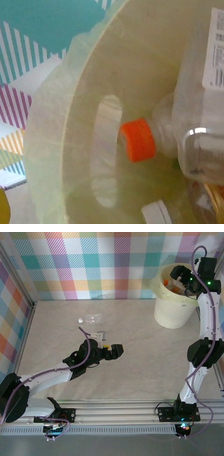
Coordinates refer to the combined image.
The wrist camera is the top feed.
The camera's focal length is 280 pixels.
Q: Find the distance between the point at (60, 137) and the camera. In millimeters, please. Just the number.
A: 195
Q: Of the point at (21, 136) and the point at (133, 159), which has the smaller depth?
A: point at (133, 159)
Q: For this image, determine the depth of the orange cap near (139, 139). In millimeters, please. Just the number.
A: 199
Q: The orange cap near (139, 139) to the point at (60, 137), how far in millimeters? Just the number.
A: 54
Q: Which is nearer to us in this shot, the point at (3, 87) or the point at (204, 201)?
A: point at (204, 201)
